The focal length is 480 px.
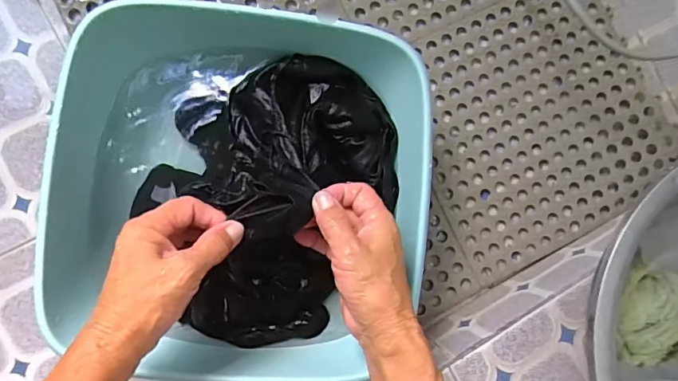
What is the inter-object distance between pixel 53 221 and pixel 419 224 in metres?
0.309

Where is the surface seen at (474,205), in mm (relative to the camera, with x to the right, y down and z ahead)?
(157, 17, 559)

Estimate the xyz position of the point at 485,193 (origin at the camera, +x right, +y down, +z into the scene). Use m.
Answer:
(0.170, 0.003, 0.560)

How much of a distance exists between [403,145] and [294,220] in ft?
0.480

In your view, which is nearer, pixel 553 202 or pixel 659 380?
pixel 659 380

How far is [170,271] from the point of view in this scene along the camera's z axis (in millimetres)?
326

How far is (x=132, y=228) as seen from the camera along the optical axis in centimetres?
34.0

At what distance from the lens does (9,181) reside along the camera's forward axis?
51.0cm

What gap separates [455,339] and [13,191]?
484 mm

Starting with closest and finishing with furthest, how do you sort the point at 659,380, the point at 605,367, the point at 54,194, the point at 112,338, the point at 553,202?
the point at 112,338
the point at 605,367
the point at 54,194
the point at 659,380
the point at 553,202

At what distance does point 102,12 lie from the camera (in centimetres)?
40.5

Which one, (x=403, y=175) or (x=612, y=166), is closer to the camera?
(x=403, y=175)

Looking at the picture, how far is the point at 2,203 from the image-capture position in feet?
1.665

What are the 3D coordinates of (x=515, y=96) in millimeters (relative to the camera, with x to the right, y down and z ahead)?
(209, -111, 573)

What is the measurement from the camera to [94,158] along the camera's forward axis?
45.2 cm

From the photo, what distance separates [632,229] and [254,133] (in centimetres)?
32.8

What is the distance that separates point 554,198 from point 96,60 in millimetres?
502

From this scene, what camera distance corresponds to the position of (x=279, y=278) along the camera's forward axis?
0.460 m

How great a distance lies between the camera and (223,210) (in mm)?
394

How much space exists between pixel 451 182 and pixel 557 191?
0.130 m

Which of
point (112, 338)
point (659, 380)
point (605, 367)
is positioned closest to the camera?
point (112, 338)

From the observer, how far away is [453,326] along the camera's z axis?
1.704 feet

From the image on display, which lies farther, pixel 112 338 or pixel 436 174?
pixel 436 174
